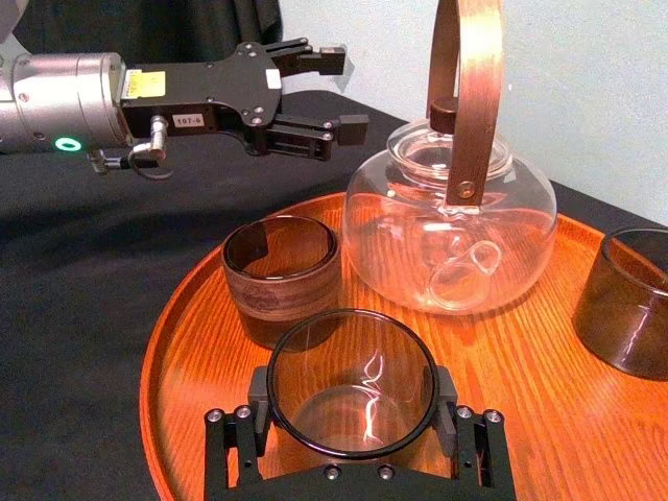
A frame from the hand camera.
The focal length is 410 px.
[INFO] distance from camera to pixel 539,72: 398 millimeters
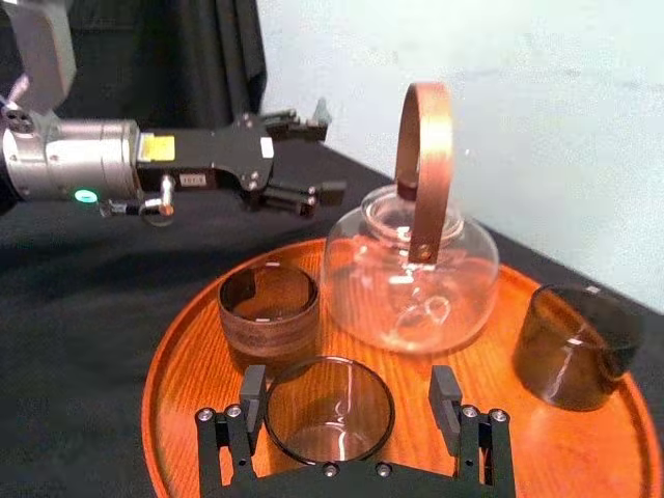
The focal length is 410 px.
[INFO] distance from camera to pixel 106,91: 756 millimeters
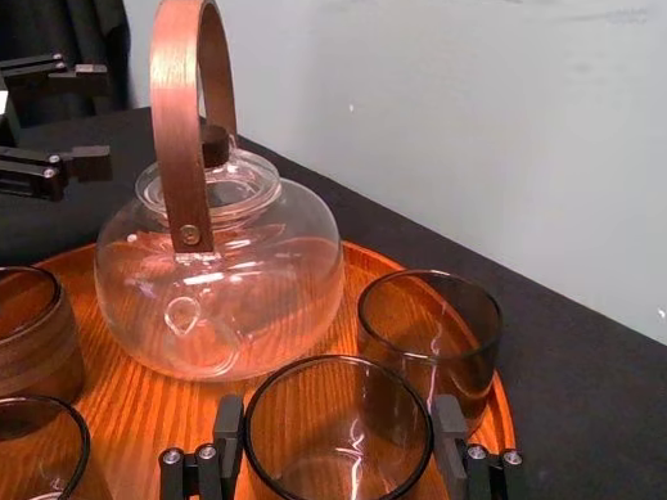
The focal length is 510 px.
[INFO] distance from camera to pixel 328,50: 468 millimeters
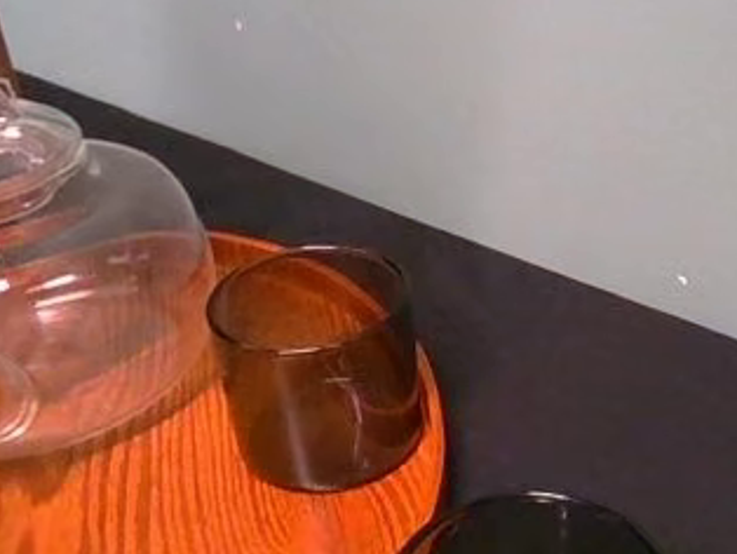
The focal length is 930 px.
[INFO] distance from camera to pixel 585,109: 387 millimeters
